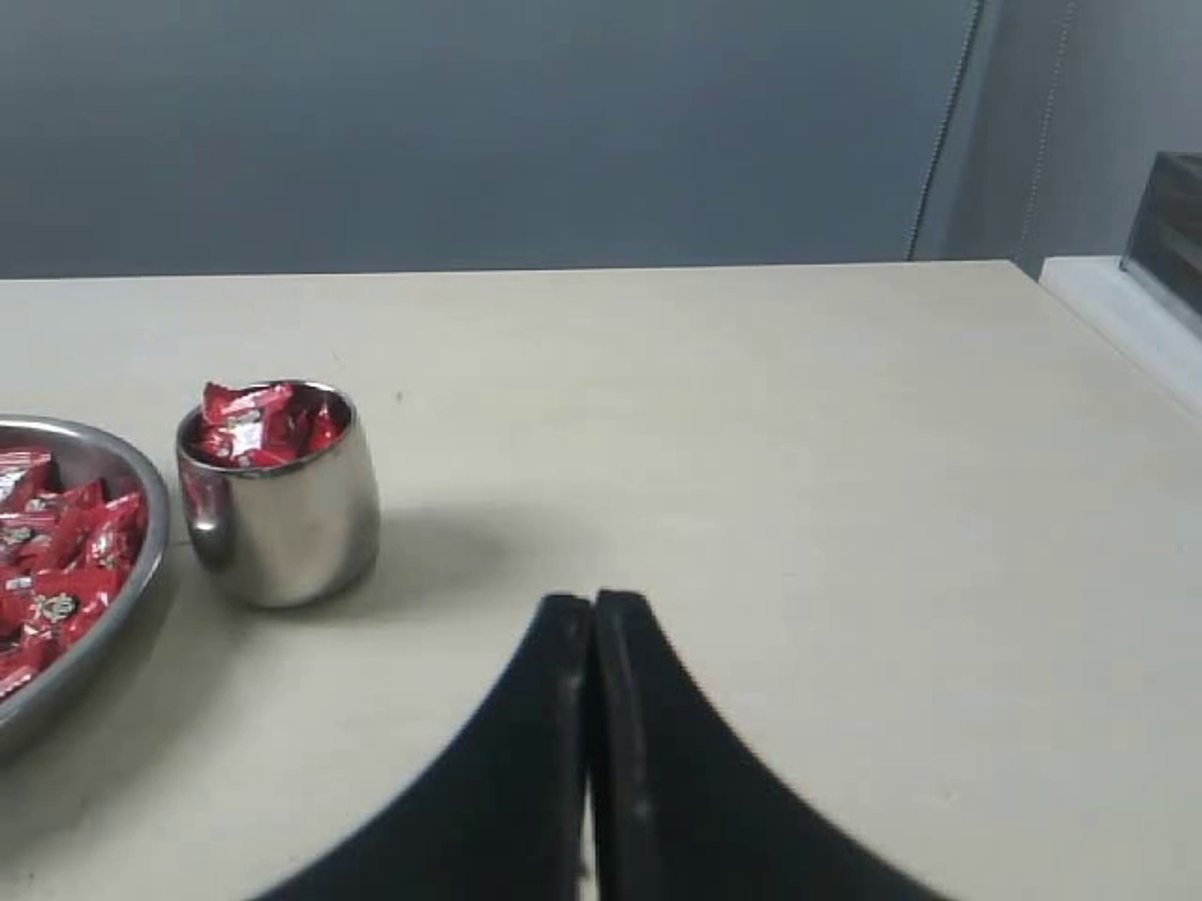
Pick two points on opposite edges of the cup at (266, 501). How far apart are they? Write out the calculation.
Actual span ≈ 7.3 cm
Edge pixels: (186, 524), (372, 471)
Span in the image = √((372 - 186)² + (524 - 471)²) = 193 px
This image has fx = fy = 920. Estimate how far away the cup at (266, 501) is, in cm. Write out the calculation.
Distance = focal length · actual span / span in the image = 920 · 7.3 / 193 = 34.8 cm
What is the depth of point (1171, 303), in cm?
60.6
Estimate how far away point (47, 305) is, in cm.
62.2
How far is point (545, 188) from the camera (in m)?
0.925
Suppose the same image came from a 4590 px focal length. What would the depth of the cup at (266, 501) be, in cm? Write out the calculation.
Distance = focal length · actual span / span in the image = 4590 · 7.3 / 193 = 173.6 cm
